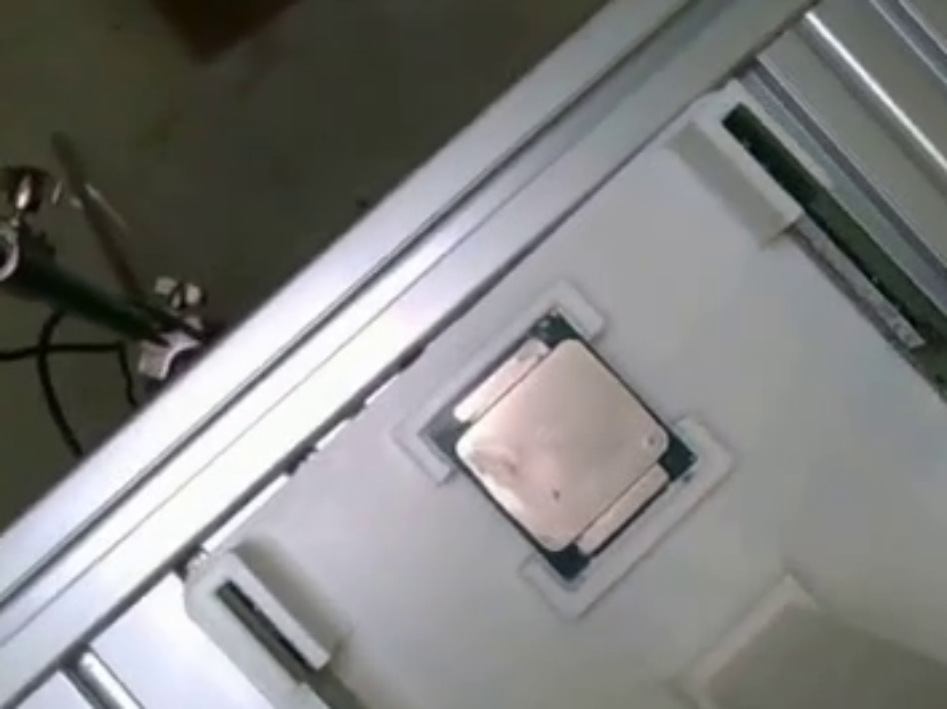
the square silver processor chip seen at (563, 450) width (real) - 0.050 metres
